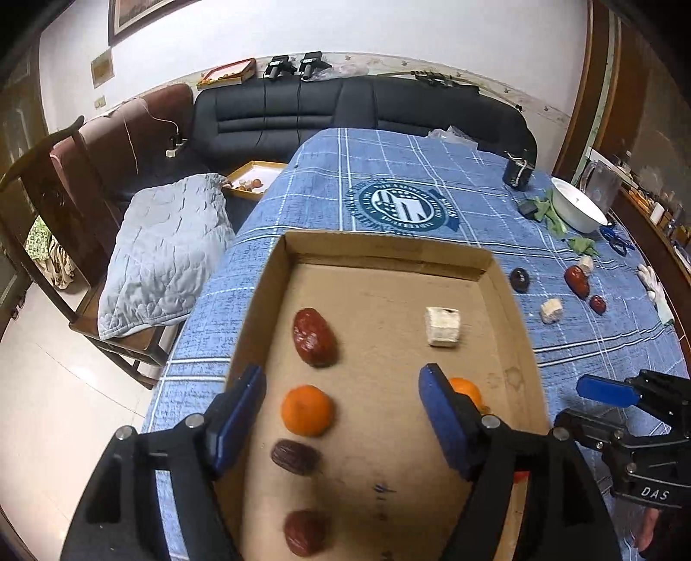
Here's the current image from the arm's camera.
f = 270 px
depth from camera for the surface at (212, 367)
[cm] By my estimate, the surface at (212, 367) is 17.0 cm from the camera.
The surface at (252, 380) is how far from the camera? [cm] From the viewpoint of this photo, the surface at (252, 380) is 9.9 cm away.
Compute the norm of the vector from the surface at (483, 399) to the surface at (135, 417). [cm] The surface at (135, 417) lies at a distance from the surface at (483, 399) of about 116.6 cm.
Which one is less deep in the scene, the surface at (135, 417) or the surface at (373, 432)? Of the surface at (135, 417) and the surface at (373, 432), nearest the camera position is the surface at (373, 432).
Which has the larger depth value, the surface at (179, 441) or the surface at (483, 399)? Comparing how far the surface at (179, 441) and the surface at (483, 399) are from the camera, the farther is the surface at (483, 399).
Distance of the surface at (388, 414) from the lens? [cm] The distance between the camera and the surface at (388, 414) comes out to 16.2 cm.
